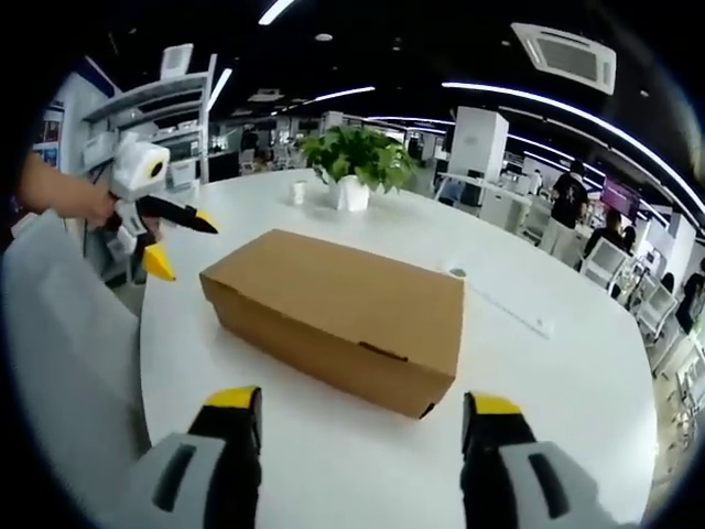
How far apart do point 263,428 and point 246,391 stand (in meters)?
0.14

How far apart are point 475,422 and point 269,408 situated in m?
0.20

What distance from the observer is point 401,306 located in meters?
0.22

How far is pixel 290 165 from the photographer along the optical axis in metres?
4.91

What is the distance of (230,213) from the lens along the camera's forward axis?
681 millimetres

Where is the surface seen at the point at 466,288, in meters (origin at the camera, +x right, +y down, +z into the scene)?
(0.209, 0.009, 0.433)

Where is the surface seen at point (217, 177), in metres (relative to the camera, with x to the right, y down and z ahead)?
(-1.654, -1.212, 2.075)

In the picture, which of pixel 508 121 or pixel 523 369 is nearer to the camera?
pixel 523 369

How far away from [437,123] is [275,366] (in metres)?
6.87

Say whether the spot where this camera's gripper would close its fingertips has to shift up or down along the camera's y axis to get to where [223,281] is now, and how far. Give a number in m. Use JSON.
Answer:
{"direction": "up", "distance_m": 0.058}

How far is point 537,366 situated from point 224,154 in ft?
10.05

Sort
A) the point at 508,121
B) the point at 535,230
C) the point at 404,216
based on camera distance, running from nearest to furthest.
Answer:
the point at 404,216 → the point at 535,230 → the point at 508,121

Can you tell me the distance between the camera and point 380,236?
0.60 meters

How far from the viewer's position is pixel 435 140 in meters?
5.18

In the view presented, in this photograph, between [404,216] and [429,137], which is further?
[429,137]

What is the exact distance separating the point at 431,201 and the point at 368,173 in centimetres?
57.0

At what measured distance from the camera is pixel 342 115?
215.23 inches

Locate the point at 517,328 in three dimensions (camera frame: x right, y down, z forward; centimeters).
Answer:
(27.4, 8.0, 34.0)

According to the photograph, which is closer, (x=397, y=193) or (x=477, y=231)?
(x=477, y=231)

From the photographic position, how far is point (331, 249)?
12.02 inches

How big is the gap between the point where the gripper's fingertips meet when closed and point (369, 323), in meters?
0.07

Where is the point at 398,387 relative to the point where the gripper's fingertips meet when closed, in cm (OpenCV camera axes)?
(2.0, 3.5, 6.0)

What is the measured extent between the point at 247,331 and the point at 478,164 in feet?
18.60

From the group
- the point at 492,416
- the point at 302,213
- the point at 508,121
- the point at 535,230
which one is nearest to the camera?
the point at 492,416

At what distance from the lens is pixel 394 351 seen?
0.17 metres

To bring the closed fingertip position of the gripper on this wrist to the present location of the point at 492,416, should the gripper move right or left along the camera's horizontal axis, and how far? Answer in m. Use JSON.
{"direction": "right", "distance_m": 0.044}

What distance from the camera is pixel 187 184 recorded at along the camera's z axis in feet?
5.13
